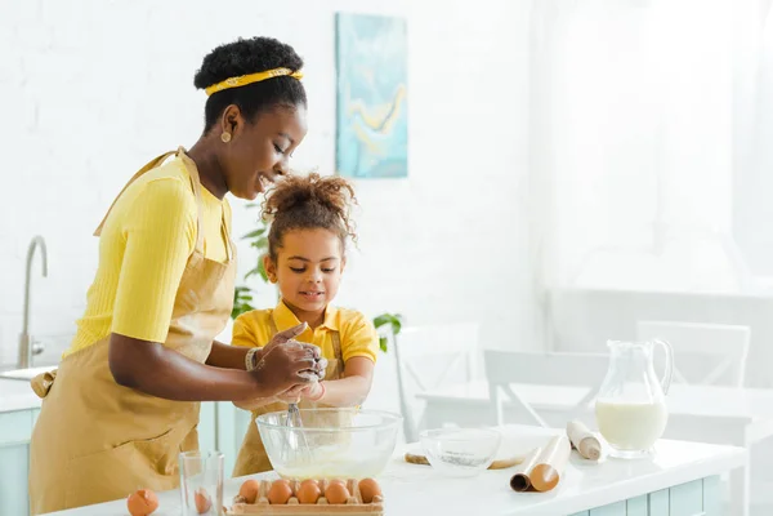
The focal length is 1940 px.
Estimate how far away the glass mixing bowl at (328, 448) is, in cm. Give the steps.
Edge pixels: (257, 429), (400, 429)
Physical size ~ 25.2 cm
Size in the image = 400 - 257 = 143 px
Distance from the camera = focal length * physical size / size in the image = 1940 * 25.2 / 143 = 341.9 cm
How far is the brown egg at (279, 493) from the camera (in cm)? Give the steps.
Edge pixels: (266, 492), (292, 492)
Physical size ~ 4.2 cm
Size in the image = 292 - 266 = 26 px
Distance from the camera = focal length * physical size / size in the image = 1940 * 4.2 / 26 = 313.4 cm
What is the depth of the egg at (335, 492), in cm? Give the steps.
Edge pixels: (324, 492), (349, 492)
Physical size ~ 4.2 cm
Size in the image = 349 - 324 = 25 px
Distance from the camera = focal length * physical size / size in the image = 1940 * 4.2 / 25 = 325.9 cm
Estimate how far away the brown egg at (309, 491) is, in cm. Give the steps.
Edge pixels: (295, 492), (321, 492)
Physical size ~ 4.2 cm
Size in the image = 321 - 295 = 26 px
Distance from the camera = focal length * physical size / size in the image = 1940 * 4.2 / 26 = 313.4 cm
